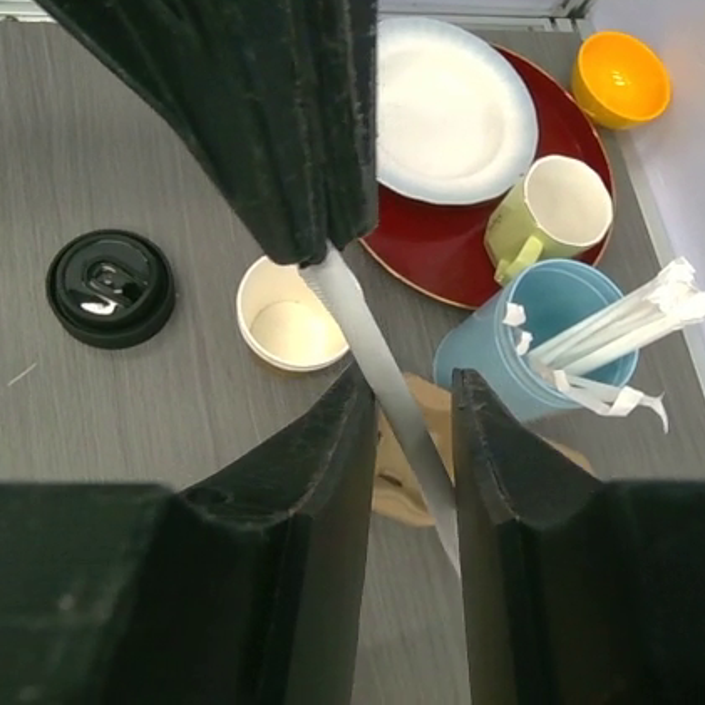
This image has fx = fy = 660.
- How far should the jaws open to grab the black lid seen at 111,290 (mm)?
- 86 mm
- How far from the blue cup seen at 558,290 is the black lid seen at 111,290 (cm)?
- 33.6 cm
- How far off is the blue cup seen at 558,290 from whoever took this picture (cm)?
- 50.6 cm
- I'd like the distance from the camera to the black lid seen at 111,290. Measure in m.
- 0.484 m
